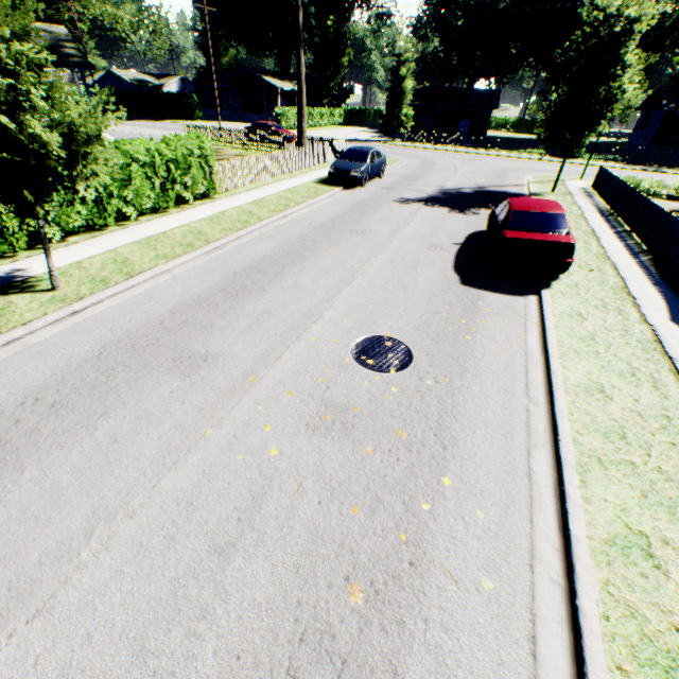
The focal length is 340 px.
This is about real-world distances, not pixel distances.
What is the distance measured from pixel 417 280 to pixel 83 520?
25.8 ft

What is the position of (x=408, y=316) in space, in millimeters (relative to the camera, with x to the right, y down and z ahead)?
(1500, -492, 7328)

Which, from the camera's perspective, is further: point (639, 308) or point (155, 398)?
point (639, 308)

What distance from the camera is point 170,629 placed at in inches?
114

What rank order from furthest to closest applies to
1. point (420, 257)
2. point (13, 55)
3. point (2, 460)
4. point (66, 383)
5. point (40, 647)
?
1. point (420, 257)
2. point (13, 55)
3. point (66, 383)
4. point (2, 460)
5. point (40, 647)

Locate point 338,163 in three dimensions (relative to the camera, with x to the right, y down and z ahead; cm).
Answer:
(-3, -902, 1744)

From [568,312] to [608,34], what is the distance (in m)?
15.0

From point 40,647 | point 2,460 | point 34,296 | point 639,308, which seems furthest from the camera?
point 639,308

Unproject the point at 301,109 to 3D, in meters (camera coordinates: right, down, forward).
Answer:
(-2.54, -15.47, 22.86)

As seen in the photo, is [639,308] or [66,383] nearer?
[66,383]

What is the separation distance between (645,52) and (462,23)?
27822 mm

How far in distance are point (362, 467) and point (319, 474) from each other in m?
0.54

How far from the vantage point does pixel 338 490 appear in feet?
13.1

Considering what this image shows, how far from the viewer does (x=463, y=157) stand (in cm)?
3022

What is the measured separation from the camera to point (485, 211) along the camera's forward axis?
1504 centimetres

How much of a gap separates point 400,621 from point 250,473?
7.03 feet

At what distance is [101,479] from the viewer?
397cm

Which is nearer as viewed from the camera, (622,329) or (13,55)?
(13,55)

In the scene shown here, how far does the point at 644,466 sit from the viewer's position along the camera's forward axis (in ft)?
14.4

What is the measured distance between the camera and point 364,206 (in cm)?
1473

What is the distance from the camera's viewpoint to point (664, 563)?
343 cm

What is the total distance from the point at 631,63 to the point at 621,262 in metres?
11.0

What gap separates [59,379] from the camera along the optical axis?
5.28 metres
